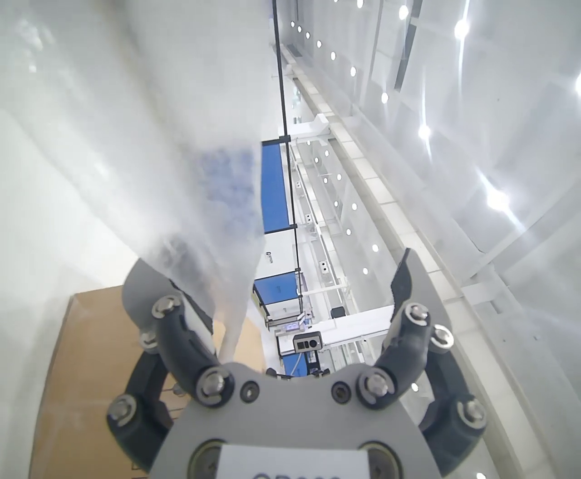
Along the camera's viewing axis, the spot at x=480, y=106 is 4.5 m out.
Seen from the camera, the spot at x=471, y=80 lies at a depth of 4.5 m.
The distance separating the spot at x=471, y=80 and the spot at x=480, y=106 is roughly 0.7 m.
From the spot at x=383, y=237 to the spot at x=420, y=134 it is 3.6 m.
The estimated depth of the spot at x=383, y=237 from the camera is 8.3 m.
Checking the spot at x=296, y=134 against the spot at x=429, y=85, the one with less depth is the spot at x=429, y=85.
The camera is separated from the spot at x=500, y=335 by 4.5 m.
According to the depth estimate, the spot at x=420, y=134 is 6.4 m from the camera.
